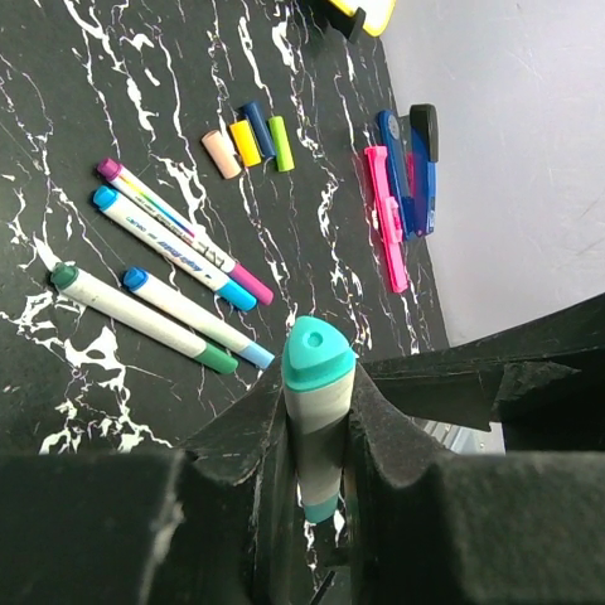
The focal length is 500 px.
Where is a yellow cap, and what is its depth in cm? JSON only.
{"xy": [241, 129], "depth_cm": 34.2}
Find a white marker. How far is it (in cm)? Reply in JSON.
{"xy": [73, 282], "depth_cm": 22.5}
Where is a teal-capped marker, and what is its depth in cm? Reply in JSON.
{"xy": [316, 358], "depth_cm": 9.7}
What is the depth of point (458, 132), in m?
0.630
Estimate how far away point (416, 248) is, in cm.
62.7
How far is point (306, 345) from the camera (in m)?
0.099
